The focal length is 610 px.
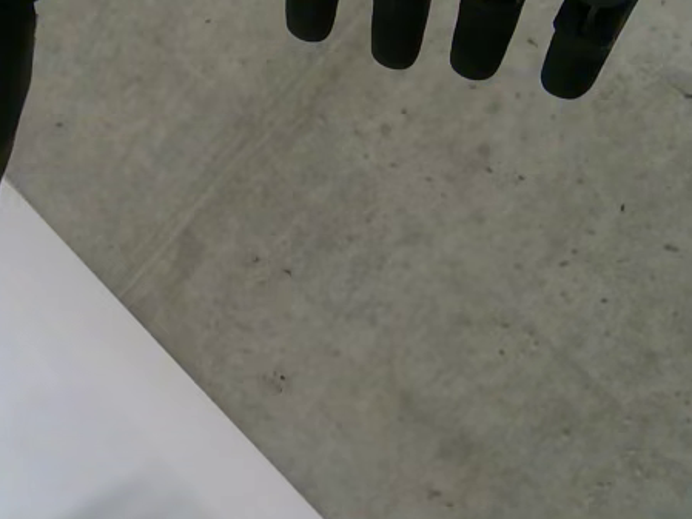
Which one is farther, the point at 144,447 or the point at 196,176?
the point at 196,176

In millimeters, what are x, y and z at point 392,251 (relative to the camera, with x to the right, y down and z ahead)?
(48, -8, 656)

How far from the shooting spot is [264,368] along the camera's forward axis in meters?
0.673

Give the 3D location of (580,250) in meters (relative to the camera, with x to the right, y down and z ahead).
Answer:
(0.230, -0.008, 0.625)

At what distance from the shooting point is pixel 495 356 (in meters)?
0.633

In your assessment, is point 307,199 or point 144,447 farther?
point 307,199

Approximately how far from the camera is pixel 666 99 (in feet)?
2.035

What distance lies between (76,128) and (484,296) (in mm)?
523

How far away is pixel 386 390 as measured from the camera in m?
0.649

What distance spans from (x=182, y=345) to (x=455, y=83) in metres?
0.416

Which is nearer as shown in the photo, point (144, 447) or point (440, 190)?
point (144, 447)

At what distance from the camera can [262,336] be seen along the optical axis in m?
0.675

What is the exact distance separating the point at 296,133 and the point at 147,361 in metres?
0.298

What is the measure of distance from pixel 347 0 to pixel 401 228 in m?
0.258

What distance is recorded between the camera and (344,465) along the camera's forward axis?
0.652 metres

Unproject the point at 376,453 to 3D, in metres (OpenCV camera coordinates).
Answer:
(0.032, 0.208, 0.647)

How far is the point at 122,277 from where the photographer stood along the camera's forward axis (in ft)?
2.320

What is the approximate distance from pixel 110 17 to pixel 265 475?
57.2cm

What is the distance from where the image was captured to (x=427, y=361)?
64.4cm

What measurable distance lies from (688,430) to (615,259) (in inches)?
6.87

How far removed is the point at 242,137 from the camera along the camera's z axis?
0.691m
